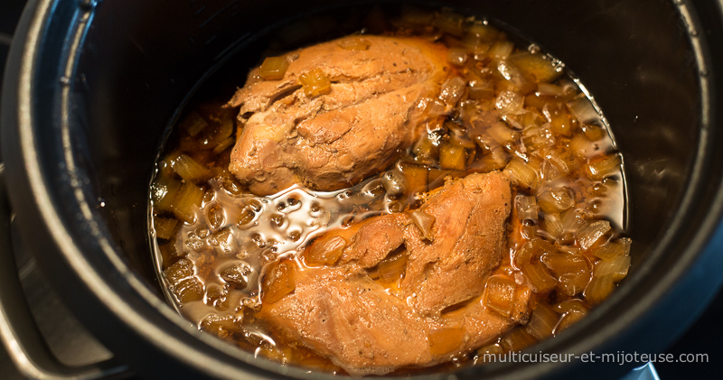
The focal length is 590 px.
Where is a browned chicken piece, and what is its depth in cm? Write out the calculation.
Position in the image: (413, 300)
Opposite edges: (288, 338), (502, 237)
Size in pixels = √((502 - 288)² + (338 - 237)²) = 237 px
Actual size ≈ 10.5 cm
Depth = focal length × actual size / size in pixels = 590 × 10.5 / 237 = 26.1 cm
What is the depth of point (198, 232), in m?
0.29
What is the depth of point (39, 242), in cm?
20.5
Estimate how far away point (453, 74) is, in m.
0.32
